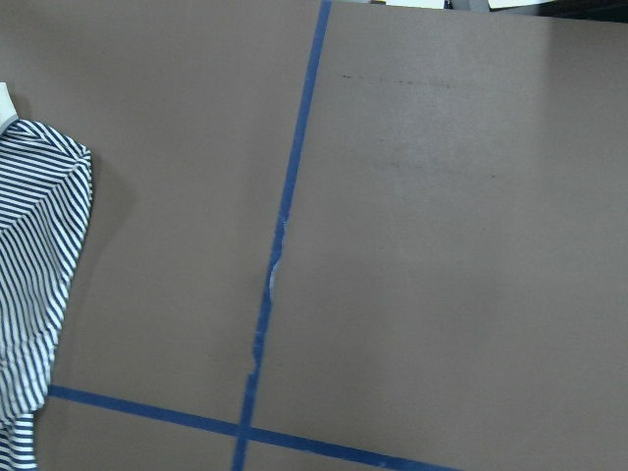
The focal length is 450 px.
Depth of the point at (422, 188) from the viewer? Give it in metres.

Approximately 0.395 metres.

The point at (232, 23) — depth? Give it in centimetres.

I'd say 44.9 centimetres.

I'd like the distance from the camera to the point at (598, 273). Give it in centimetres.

It's about 36.6 centimetres away.

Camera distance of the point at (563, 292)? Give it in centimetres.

Depth: 36.5 centimetres.

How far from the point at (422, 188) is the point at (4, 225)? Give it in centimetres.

About 39.2 centimetres.

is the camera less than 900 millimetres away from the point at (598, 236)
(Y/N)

Y.

